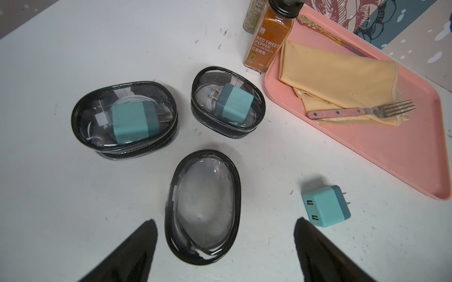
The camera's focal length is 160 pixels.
Cropping away the half of the image without the teal plug adapter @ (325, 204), which half would be kept, right or left?
Answer:
right
If this photo were placed immediately to the right of another photo, would the teal plug adapter be closer to the join than to this photo's outer edge?
Answer:
no
